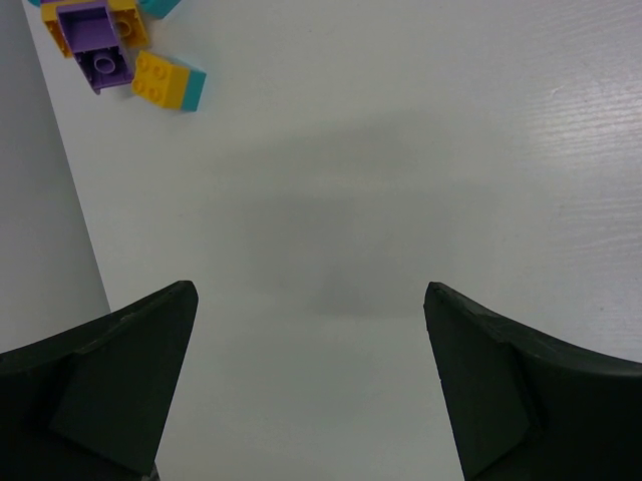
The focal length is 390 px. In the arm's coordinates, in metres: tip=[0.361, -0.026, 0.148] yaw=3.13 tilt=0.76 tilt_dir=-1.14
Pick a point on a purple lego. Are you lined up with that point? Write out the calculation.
Purple lego: at (87, 25)
Where the gripper would land if it went straight down: (393, 228)
Offset right in the image: about -0.196 m
Offset up in the image: about 0.139 m
Image right, in the arm's axes = (cos(yaw), sin(yaw)) = (cos(3.13), sin(3.13)) = (-1.000, 0.012)
Image up, in the arm's axes = (-sin(yaw), cos(yaw)) = (-0.012, -1.000)
Move = offset right * image right + offset up * image up = -0.196 * (-1.000, 0.012) + 0.139 * (-0.012, -1.000) = (0.194, -0.141) m
Target = tip + move = (0.361, -0.026) + (0.194, -0.141) = (0.555, -0.167) m
Distance to move = sqrt(0.194^2 + (-0.141)^2) = 0.240 m
Lined up (within 0.02 m)? 0.240 >= 0.02, so no
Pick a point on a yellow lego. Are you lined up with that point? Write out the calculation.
Yellow lego: at (158, 82)
Where the gripper would land if it went straight down: (393, 228)
Offset right in the image: about -0.164 m
Offset up in the image: about 0.104 m
Image right, in the arm's axes = (cos(yaw), sin(yaw)) = (cos(3.13), sin(3.13)) = (-1.000, 0.012)
Image up, in the arm's axes = (-sin(yaw), cos(yaw)) = (-0.012, -1.000)
Move = offset right * image right + offset up * image up = -0.164 * (-1.000, 0.012) + 0.104 * (-0.012, -1.000) = (0.163, -0.106) m
Target = tip + move = (0.361, -0.026) + (0.163, -0.106) = (0.524, -0.132) m
Distance to move = sqrt(0.163^2 + (-0.106)^2) = 0.194 m
Lined up (within 0.02 m)? 0.194 >= 0.02, so no
